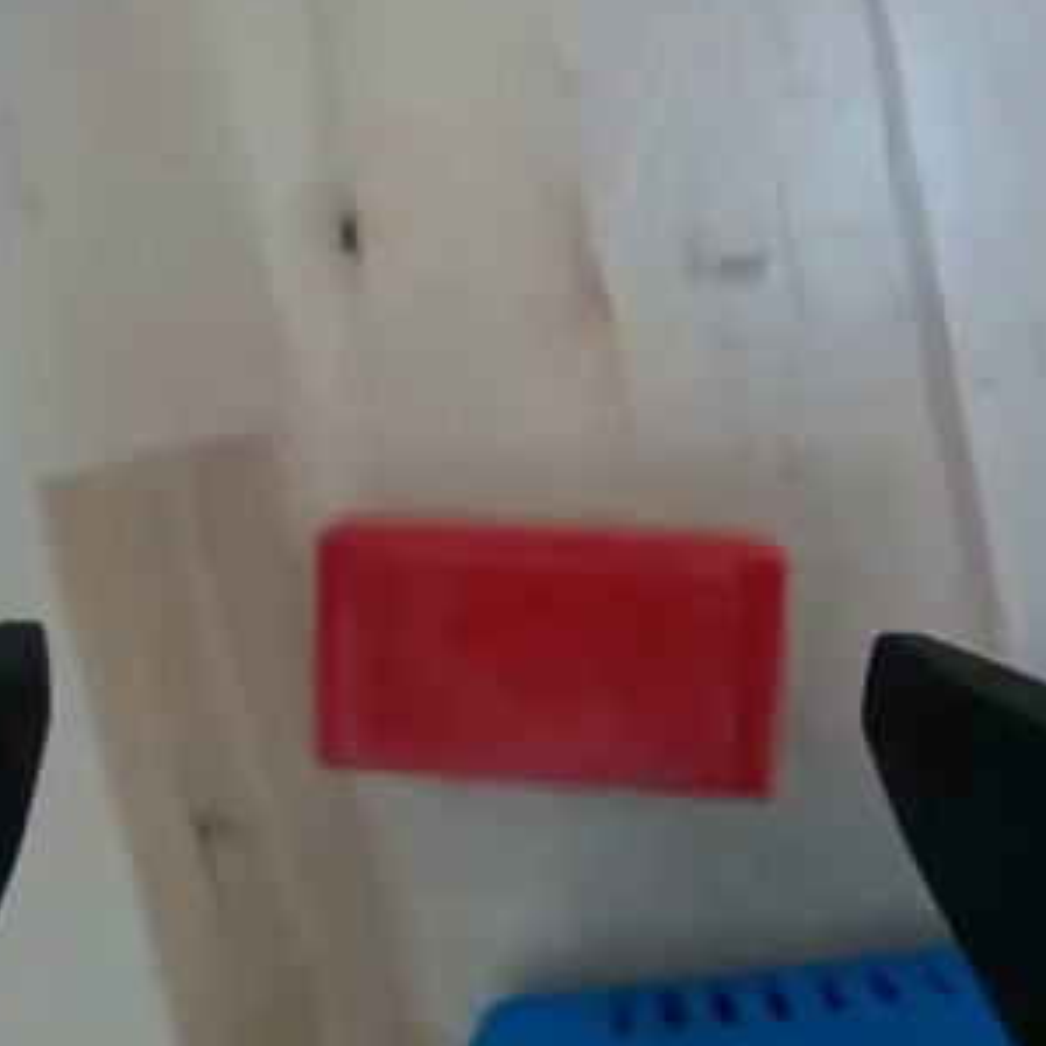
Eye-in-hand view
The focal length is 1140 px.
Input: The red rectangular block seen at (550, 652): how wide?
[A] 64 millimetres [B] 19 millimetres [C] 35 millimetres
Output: C
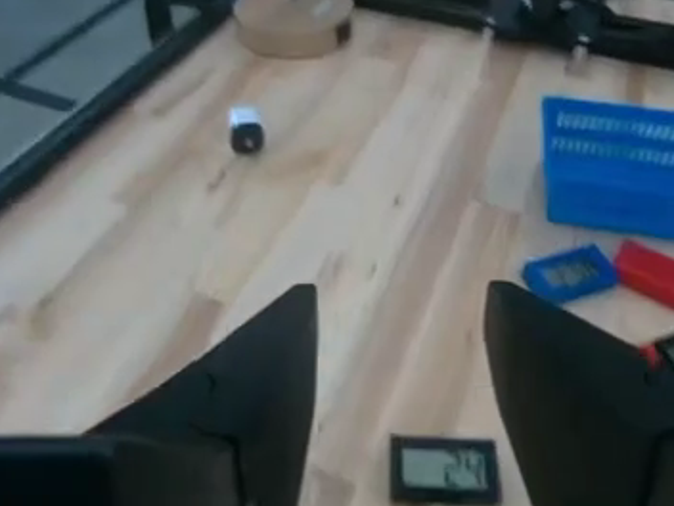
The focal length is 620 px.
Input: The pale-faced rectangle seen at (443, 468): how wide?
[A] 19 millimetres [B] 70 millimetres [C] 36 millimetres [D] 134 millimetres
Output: C
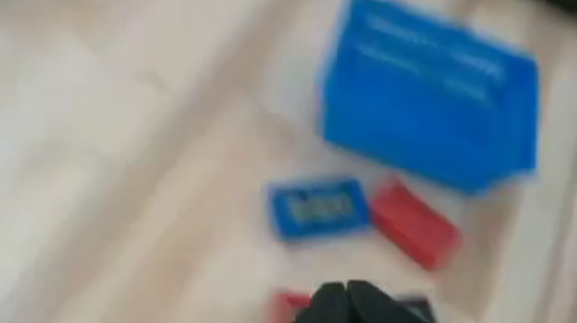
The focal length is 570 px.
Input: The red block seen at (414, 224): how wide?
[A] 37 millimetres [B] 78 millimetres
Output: A
